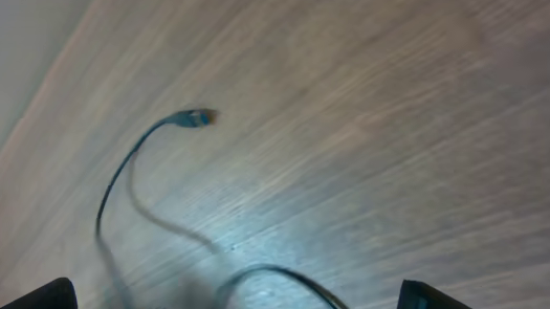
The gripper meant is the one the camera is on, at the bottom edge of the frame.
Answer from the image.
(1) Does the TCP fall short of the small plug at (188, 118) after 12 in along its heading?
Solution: no
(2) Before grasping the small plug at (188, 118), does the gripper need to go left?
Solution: yes
